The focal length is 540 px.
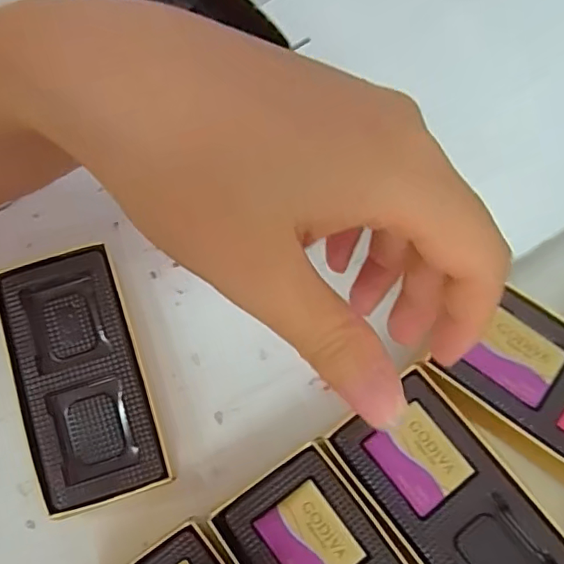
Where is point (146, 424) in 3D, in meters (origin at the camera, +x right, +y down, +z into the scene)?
(-0.062, 0.065, 0.236)

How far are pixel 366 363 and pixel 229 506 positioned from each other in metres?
0.118

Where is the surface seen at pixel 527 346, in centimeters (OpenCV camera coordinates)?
(11.0, 3.1, 25.4)

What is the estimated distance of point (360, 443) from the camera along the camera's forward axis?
23.3 cm

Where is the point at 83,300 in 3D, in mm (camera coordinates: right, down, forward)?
(-94, 9, 248)

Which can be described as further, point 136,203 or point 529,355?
point 529,355

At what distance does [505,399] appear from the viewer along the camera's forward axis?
0.802ft

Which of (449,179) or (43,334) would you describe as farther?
(43,334)

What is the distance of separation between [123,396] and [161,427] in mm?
29

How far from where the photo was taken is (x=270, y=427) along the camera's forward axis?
0.259 meters

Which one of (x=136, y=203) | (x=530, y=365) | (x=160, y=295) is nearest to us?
(x=136, y=203)

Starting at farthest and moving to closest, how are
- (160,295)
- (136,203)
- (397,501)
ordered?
(160,295)
(397,501)
(136,203)

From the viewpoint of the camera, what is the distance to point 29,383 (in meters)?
0.229

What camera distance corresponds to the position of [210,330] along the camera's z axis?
0.273 metres

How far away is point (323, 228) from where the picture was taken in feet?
0.437

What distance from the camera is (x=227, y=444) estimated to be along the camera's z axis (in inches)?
10.06

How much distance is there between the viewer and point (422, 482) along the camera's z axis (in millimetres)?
230

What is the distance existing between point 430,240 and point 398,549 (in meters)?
0.148

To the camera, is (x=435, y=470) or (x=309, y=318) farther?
(x=435, y=470)

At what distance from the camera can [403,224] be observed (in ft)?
0.431

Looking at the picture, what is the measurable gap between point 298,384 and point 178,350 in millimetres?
63

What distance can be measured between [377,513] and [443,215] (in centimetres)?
14.6
